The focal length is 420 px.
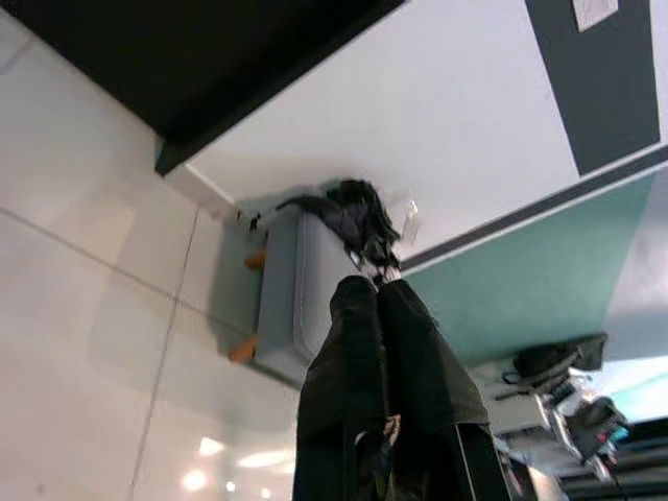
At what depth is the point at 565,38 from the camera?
0.961m

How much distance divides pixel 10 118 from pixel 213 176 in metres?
0.464

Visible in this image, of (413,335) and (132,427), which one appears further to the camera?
(132,427)

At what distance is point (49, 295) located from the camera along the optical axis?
0.837 metres

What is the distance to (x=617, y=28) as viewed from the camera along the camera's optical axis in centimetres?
95.3

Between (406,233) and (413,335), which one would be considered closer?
(413,335)

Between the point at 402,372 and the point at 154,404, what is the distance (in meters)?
0.985

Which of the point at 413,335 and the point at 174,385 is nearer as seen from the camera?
the point at 413,335

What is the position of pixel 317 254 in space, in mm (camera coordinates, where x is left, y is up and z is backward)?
(42, -24, -1064)

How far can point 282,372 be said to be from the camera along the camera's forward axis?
3.442 ft

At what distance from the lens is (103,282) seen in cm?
92.1

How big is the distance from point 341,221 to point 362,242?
8.7 cm

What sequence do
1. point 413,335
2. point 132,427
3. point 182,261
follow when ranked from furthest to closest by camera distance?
point 182,261
point 132,427
point 413,335

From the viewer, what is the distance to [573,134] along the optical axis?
1154mm

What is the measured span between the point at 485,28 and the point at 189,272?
0.930 meters

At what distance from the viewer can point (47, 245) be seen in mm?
865

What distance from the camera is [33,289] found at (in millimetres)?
823

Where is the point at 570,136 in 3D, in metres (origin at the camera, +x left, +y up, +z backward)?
(-0.649, 0.298, -1.156)

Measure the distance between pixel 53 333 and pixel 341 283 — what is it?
927 mm

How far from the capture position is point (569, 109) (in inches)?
43.01

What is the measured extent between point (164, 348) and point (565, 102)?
116.2 cm

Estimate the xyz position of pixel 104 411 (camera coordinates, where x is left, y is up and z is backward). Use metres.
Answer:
(0.459, -0.335, -0.839)

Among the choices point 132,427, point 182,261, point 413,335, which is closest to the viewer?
point 413,335
